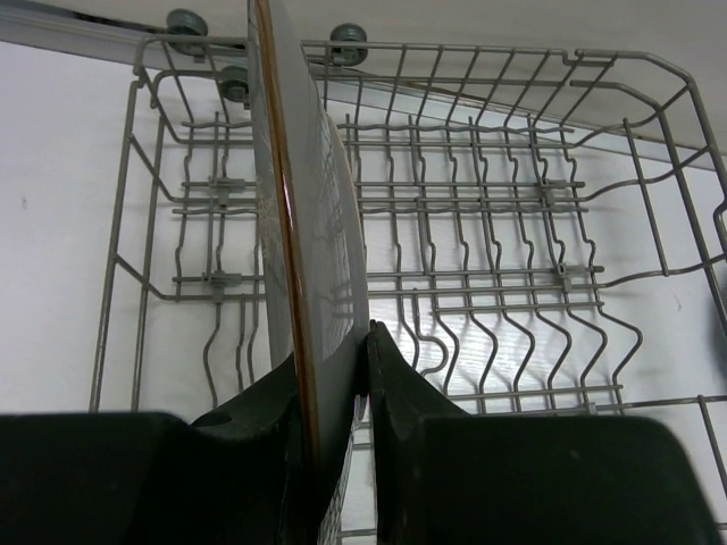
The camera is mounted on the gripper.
3D dist point (23, 365) to point (634, 185): 54 centimeters
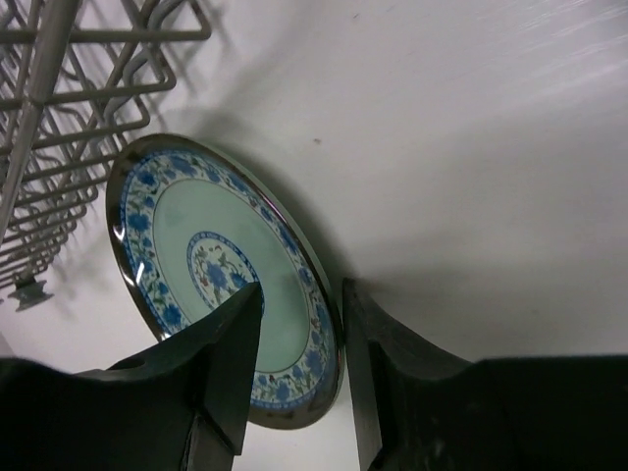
3D dist point (458, 163) to point (423, 46): 3 centimeters
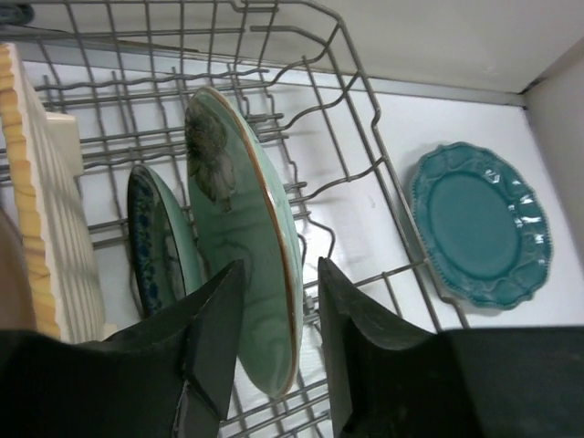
3D dist point (165, 43) to point (255, 124): 12 centimeters
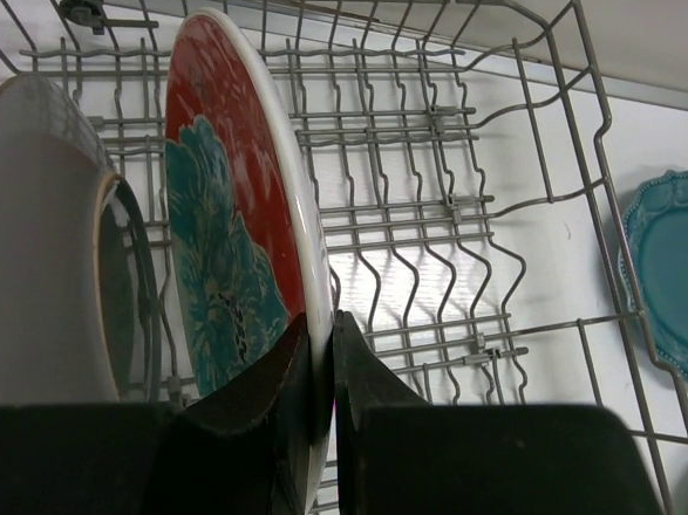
3D dist point (156, 151) to point (680, 361): 46 centimeters
